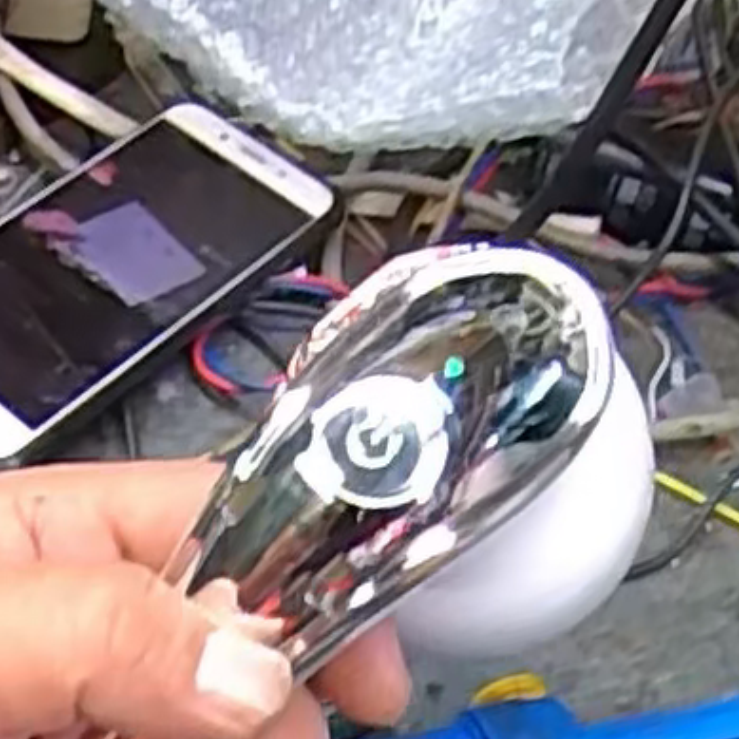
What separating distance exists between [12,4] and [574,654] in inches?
11.67

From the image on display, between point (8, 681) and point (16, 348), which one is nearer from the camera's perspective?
point (8, 681)

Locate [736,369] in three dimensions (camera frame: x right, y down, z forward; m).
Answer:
(0.117, 0.000, 0.448)

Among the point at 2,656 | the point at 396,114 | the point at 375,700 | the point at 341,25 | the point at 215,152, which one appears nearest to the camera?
the point at 2,656

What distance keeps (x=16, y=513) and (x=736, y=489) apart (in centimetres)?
24.8

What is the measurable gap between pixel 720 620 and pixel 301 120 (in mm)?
182

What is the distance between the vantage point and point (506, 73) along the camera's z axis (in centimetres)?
35.2

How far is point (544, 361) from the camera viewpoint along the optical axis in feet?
0.793

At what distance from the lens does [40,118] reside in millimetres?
475

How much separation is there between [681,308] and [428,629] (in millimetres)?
237

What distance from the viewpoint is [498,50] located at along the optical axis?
1.172ft

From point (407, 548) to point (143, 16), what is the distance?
232 mm

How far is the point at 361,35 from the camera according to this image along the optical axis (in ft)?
1.378

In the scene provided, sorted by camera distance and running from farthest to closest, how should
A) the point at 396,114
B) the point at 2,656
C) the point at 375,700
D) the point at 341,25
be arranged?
the point at 341,25 > the point at 396,114 > the point at 375,700 > the point at 2,656

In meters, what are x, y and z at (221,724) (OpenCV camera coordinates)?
(-0.022, 0.053, 0.198)

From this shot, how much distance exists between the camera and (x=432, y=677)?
35.6cm

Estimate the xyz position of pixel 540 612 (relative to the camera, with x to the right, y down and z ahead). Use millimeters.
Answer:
(32, 47, 260)

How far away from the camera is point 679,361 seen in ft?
1.454

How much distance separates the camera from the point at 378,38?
0.420 meters

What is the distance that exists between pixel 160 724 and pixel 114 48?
0.364 m

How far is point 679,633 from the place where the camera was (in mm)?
379

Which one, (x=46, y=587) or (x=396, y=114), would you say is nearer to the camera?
(x=46, y=587)

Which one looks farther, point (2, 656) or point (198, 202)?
point (198, 202)
